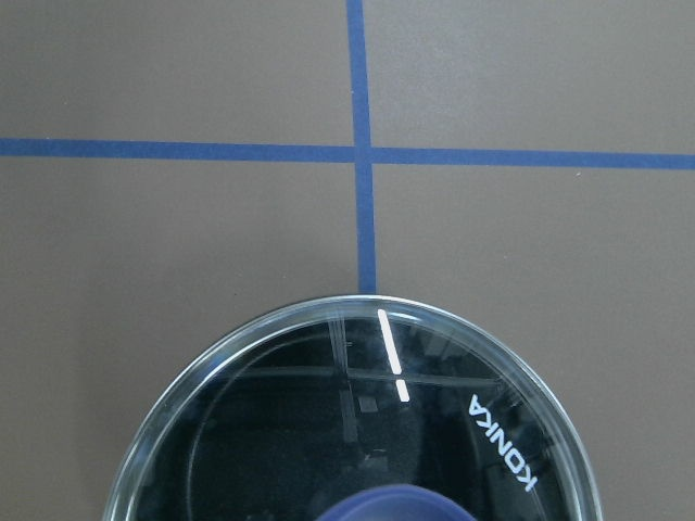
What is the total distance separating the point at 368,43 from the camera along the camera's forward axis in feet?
1.005

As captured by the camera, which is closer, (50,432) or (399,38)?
(50,432)

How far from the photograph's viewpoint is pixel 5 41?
27.9 centimetres

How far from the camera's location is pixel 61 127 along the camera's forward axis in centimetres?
27.5

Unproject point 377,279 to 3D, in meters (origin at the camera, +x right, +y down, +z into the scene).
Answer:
(0.017, 0.009, 0.283)

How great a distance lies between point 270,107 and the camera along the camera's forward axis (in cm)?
29.2

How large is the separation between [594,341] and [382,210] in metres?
0.145

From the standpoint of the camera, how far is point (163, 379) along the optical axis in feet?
0.855

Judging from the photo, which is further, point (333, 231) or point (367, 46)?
point (367, 46)

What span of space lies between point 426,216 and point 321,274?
7.0 cm

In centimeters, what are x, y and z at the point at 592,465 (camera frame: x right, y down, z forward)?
(13.7, 11.3, 28.1)

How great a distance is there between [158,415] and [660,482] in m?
0.274

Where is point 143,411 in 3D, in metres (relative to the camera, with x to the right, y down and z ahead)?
(-0.104, 0.076, 0.257)

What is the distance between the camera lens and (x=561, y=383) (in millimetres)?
287

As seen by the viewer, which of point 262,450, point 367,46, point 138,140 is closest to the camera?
point 262,450

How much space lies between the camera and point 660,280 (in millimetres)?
305

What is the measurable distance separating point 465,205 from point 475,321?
6.8 cm

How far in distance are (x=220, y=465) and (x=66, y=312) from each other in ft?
0.391

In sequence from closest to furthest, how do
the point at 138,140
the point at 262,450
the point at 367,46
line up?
1. the point at 262,450
2. the point at 138,140
3. the point at 367,46

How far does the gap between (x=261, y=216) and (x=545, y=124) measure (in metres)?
0.184

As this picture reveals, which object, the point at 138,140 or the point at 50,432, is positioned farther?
the point at 138,140

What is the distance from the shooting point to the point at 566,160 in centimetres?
31.0

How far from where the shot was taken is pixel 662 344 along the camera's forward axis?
0.298m
